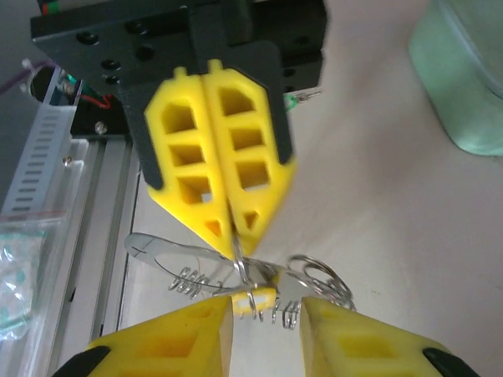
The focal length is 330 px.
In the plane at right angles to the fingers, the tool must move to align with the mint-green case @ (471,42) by 0.215 metres right and 0.062 metres up.
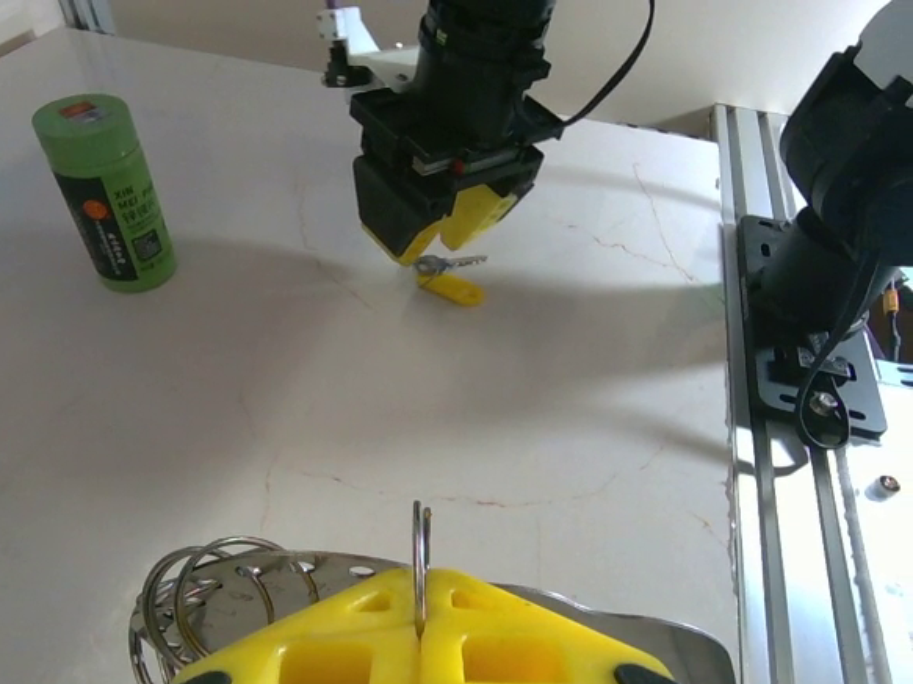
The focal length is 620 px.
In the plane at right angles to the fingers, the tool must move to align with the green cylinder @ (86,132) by 0.174 metres left and 0.048 metres up.
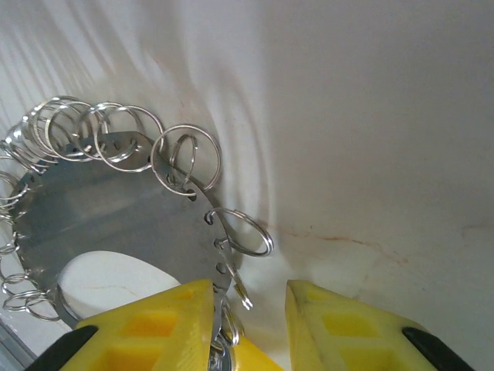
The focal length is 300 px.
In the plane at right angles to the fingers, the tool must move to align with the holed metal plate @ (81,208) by 0.076 metres left and 0.002 metres up.
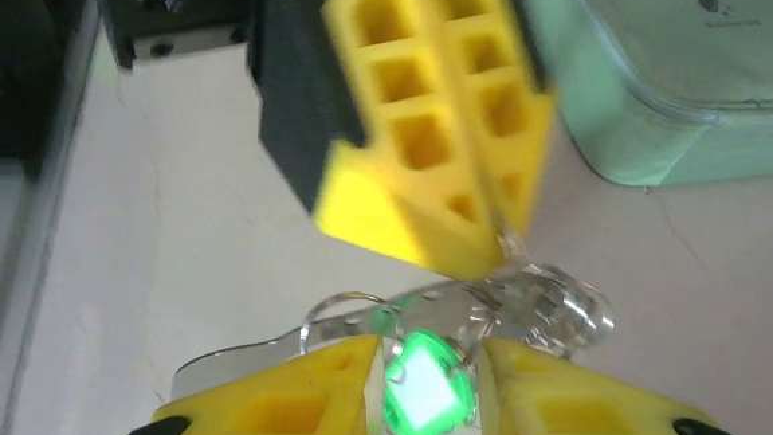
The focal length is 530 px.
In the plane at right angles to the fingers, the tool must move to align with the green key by 0.001 metres left and 0.008 metres down.
